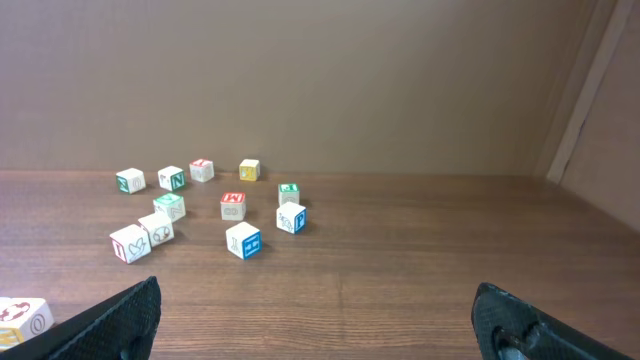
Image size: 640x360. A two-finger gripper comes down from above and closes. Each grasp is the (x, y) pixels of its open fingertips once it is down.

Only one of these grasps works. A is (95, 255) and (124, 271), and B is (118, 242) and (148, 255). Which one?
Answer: B

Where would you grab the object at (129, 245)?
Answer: [[113, 260], [179, 231]]

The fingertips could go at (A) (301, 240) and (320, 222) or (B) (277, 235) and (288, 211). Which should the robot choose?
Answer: B

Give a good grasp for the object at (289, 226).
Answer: [[270, 216], [313, 229]]

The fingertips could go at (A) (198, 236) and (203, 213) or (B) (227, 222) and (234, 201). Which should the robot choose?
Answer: B

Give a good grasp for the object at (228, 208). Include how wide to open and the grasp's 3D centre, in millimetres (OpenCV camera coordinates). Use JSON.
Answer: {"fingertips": [[215, 212], [252, 211]], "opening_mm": 54, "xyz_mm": [-123, 49, 483]}

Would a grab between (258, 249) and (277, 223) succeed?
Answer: No

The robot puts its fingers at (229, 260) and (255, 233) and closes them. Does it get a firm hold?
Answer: Yes

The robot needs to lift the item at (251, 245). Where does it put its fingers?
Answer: [[219, 248], [269, 242]]

